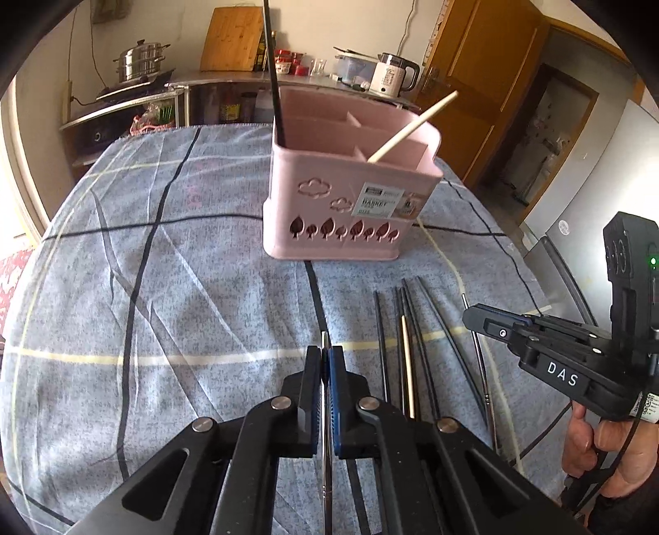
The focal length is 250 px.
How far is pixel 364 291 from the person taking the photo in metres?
0.236

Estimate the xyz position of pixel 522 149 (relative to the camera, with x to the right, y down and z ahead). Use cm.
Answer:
(252.6, -179.5, 214.7)

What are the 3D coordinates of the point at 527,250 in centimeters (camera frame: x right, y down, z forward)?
(200.4, -38.3, 192.7)

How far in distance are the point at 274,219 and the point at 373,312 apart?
121 millimetres

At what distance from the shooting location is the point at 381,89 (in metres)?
0.899

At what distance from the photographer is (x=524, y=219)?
2.142m

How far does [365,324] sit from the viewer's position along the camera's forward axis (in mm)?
215

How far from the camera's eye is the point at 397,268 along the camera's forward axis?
26.1 cm

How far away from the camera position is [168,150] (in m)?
0.321

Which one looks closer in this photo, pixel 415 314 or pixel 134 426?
pixel 134 426

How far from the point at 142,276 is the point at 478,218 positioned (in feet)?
1.634

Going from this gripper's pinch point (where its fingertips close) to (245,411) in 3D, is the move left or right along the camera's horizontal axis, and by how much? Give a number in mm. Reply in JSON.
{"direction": "left", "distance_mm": 55}

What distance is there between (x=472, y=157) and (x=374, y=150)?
67.65 inches

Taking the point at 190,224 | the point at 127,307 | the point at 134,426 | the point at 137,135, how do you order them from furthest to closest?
the point at 137,135 → the point at 190,224 → the point at 127,307 → the point at 134,426

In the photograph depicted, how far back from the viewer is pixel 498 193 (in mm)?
2620

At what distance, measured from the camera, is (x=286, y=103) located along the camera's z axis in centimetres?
18.7

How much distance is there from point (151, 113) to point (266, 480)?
1377 millimetres

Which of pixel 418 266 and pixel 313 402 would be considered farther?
pixel 418 266

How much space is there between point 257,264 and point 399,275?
14.3cm

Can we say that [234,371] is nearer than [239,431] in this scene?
No

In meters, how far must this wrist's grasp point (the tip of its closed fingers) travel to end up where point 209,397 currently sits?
0.093

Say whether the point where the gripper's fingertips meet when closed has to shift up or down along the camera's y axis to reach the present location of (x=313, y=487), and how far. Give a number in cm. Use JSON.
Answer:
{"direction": "down", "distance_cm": 9.9}

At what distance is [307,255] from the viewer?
242mm

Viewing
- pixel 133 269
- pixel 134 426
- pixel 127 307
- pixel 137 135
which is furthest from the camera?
pixel 137 135

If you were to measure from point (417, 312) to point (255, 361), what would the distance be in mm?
155

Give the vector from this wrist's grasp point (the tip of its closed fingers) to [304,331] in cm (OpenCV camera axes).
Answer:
(-1.7, -0.1, 6.9)

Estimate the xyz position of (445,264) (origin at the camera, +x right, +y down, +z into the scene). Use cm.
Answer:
(14.3, -2.8, 28.1)
